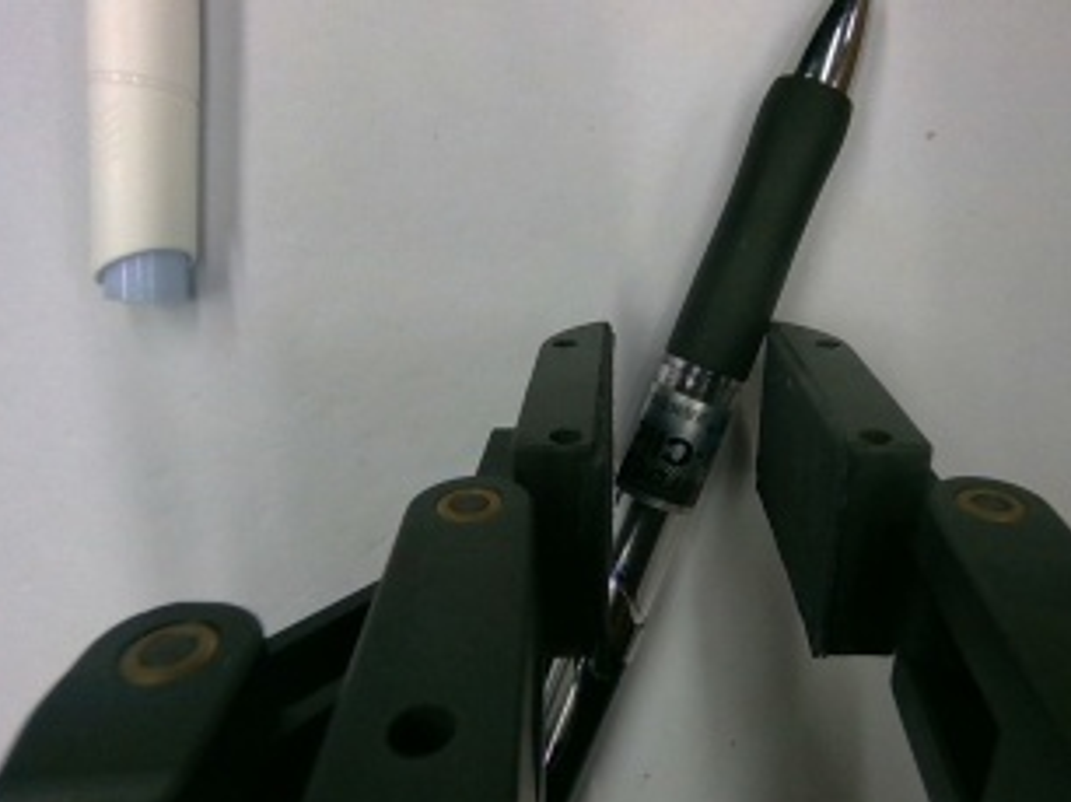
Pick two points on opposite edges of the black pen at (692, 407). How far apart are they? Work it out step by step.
Physical size ≈ 1.0 cm
Edge pixels: (651, 391), (726, 421)
Size in pixels = √((726 - 651)² + (421 - 391)²) = 81 px
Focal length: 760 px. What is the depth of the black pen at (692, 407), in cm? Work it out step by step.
Distance = focal length · physical size / size in pixels = 760 · 1.0 / 81 = 9.4 cm
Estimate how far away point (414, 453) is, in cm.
11.7
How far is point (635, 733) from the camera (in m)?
0.122
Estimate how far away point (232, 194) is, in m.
0.114
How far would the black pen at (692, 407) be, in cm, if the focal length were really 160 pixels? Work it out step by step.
Distance = focal length · physical size / size in pixels = 160 · 1.0 / 81 = 2.0 cm
